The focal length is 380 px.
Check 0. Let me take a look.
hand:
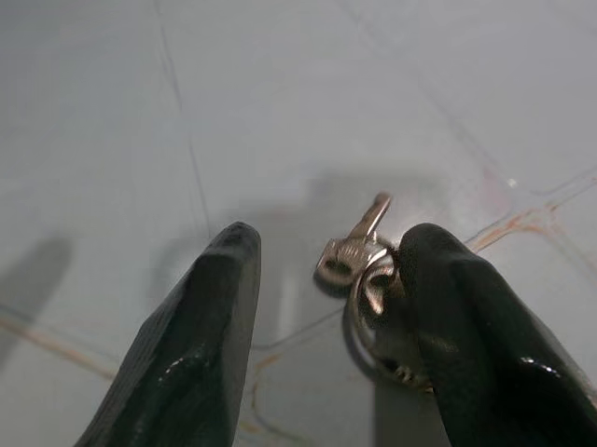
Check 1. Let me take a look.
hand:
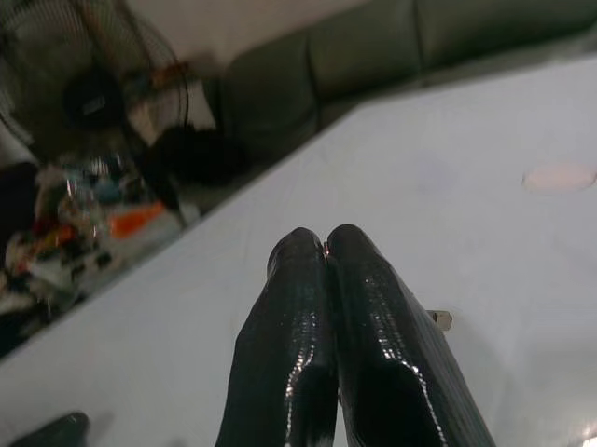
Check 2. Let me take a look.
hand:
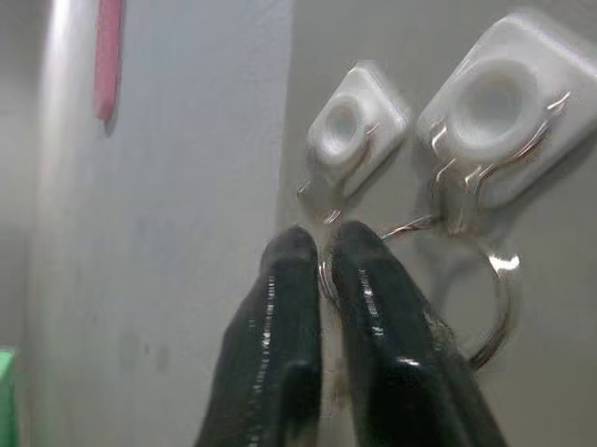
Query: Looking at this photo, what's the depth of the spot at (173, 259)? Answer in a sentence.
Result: I'd say 331 millimetres.
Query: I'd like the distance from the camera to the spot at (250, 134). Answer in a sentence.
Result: I'd say 243 millimetres.
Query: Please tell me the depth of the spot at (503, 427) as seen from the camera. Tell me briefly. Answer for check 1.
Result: 156 millimetres or so.
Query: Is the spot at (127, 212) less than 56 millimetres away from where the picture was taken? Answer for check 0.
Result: No
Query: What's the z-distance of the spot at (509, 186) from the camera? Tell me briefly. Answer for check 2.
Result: 108 millimetres, roughly.
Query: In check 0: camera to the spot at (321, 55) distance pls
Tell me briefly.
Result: Somewhere near 187 millimetres.
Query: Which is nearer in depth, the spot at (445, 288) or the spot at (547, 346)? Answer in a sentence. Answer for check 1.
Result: The spot at (547, 346) is in front.
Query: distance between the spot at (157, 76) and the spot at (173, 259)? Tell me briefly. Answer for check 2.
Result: About 204 millimetres apart.
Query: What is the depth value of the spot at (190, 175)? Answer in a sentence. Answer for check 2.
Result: It's roughly 314 millimetres from the lens.
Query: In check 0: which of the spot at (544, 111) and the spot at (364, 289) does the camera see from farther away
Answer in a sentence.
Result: The spot at (544, 111) sits farther back.
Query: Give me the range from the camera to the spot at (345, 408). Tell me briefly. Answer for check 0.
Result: Looks like 91 millimetres.
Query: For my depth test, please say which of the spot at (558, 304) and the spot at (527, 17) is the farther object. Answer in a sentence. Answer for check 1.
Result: The spot at (527, 17) sits farther back.
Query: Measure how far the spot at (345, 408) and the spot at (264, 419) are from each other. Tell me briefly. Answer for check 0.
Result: Around 20 millimetres, point to point.
